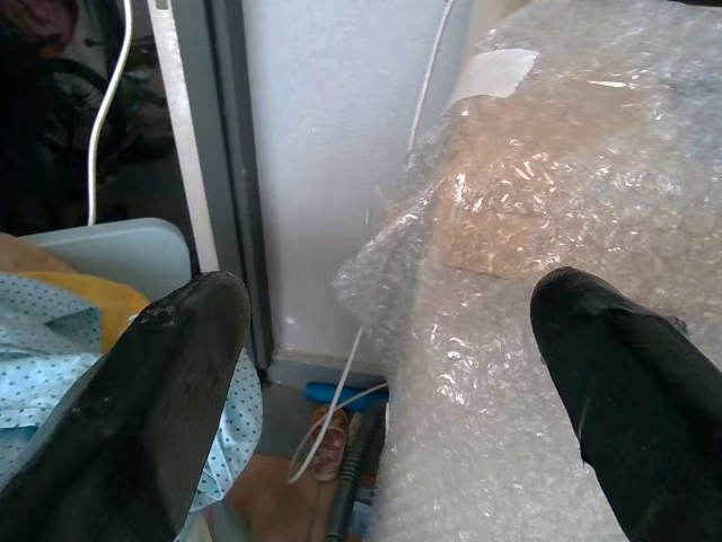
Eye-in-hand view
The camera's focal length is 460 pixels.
So how far is pixel 288,198 from pixel 421,172? In cm, please.
Answer: 66.1 cm
Tell me how far into the scene pixel 68,307 sits, measured from the camera. In cm, please.
Answer: 33.4 cm
Checking: how far is pixel 563,160 from pixel 68,307? In cm, please.
Answer: 34.2 cm
Quick one: depth of pixel 421,172? In cm, please.
Answer: 20.3 cm
Could you estimate how far pixel 288,198 is from the camera? In cm, please.
Answer: 83.8 cm
Is the distance from the camera to pixel 517,392 greater than the distance to pixel 264,360?
Answer: no
